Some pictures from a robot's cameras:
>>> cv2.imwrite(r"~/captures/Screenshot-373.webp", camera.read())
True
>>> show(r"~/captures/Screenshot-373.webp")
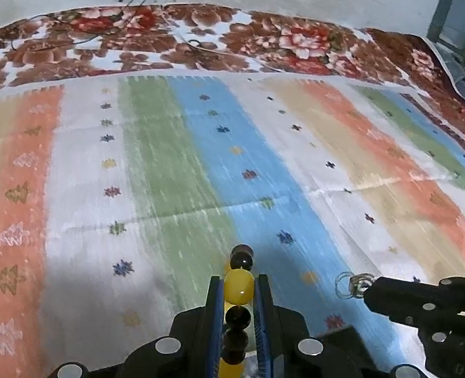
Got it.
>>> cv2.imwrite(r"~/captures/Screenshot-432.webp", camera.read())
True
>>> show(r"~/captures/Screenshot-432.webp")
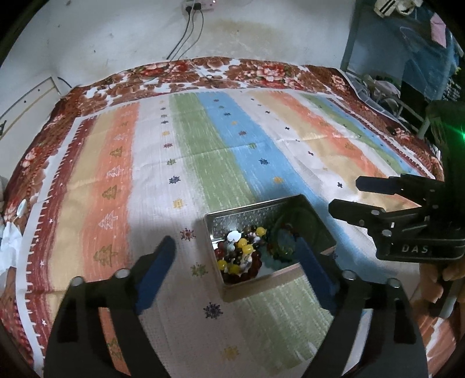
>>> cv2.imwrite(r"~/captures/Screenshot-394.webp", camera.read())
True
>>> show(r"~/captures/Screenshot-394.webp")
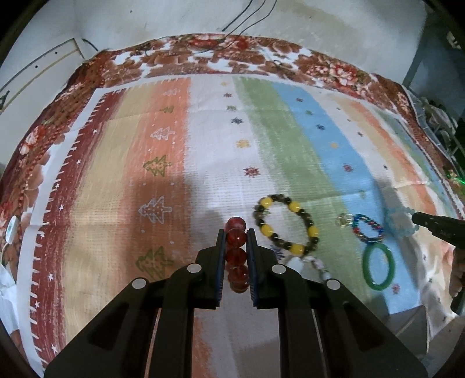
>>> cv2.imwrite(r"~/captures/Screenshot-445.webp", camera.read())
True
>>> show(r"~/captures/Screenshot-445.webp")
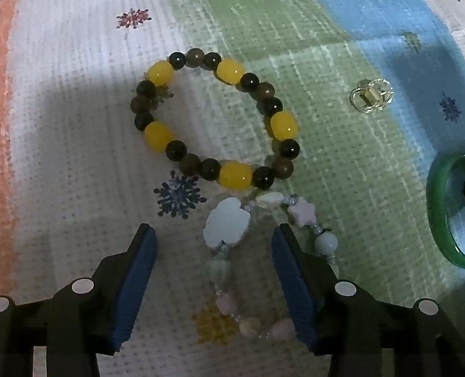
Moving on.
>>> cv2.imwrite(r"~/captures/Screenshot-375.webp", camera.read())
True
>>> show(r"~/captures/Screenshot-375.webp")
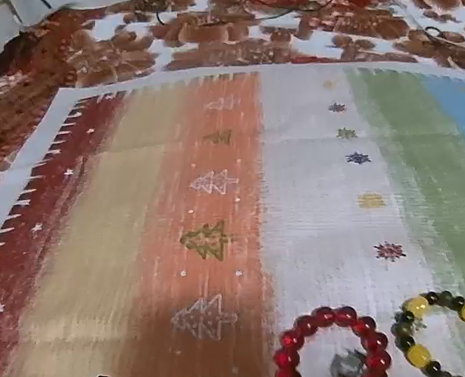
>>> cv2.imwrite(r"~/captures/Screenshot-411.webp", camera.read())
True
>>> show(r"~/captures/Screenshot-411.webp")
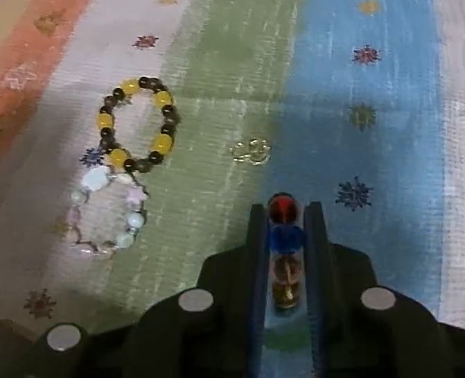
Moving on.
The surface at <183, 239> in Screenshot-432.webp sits twenty-five centimetres from the camera.
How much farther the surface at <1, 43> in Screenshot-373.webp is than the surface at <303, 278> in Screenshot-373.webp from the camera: thirty-four centimetres.
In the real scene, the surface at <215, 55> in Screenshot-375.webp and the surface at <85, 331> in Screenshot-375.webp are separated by fifty centimetres, point to point.
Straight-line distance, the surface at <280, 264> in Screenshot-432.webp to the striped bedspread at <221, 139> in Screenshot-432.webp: thirty-one centimetres.
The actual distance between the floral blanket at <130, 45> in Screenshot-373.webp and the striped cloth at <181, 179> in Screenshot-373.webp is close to fifty-five centimetres.
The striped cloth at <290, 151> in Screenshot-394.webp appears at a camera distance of twenty-nine centimetres.
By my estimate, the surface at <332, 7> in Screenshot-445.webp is seventeen centimetres from the camera.
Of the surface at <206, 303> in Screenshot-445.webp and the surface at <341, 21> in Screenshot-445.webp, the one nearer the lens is the surface at <206, 303> in Screenshot-445.webp.
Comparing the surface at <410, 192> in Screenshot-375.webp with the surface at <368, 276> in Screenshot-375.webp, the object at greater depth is the surface at <410, 192> in Screenshot-375.webp.
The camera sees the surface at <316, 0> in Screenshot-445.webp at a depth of seventeen centimetres.
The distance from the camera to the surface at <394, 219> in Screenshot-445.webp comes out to fourteen centimetres.
